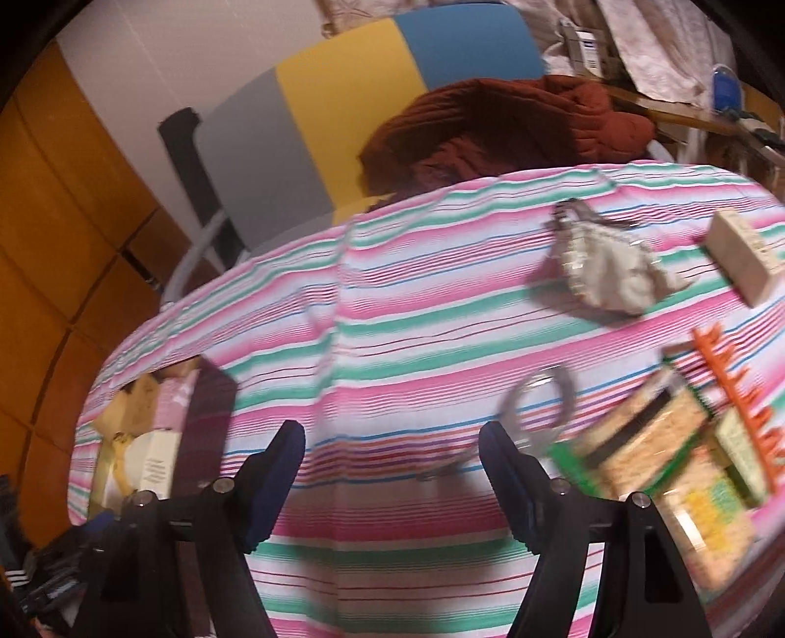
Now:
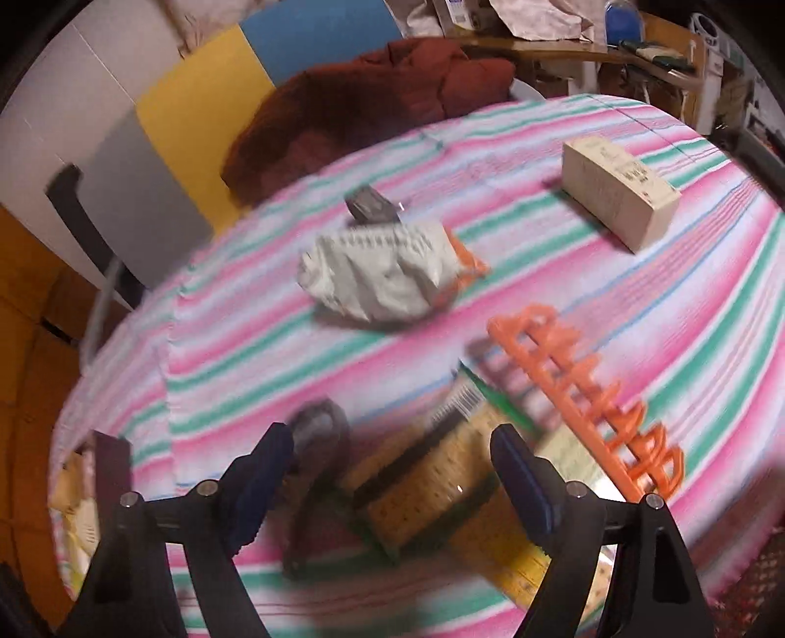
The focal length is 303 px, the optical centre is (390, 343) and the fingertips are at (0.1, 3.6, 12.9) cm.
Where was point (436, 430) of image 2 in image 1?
[657, 402]
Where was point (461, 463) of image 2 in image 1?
[674, 430]
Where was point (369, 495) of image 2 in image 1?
[609, 449]
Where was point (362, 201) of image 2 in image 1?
[579, 210]
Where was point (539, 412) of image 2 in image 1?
[713, 402]
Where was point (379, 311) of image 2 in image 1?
[614, 301]
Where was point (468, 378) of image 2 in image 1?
[672, 369]
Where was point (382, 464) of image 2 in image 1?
[617, 425]
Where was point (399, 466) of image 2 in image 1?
[632, 427]
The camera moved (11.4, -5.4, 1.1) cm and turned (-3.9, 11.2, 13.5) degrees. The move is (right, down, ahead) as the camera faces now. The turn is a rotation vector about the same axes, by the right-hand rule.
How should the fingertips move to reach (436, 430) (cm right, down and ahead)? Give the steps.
In image 1: (657, 402)
Lens distortion: too large to triangulate
Depth by eye ~ 14.7 cm
Right of the camera ~ 2.3 cm
Down from the camera ~ 4.4 cm
From the fingertips = (right, down, depth) - fingertips = (2.3, 4.4, 14.7) - (0.1, 3.6, 12.9) = (2.2, 0.8, 1.8) cm
Between the fingers? no
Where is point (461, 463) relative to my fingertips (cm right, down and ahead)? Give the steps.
In image 1: (674, 430)
Lens distortion: too large to triangulate
Depth by eye ~ 13.5 cm
Right of the camera ~ 3.4 cm
Down from the camera ~ 5.7 cm
From the fingertips = (right, down, depth) - fingertips = (3.4, 5.7, 13.5) - (0.1, 3.6, 12.9) = (3.3, 2.1, 0.6) cm
Between the fingers? no
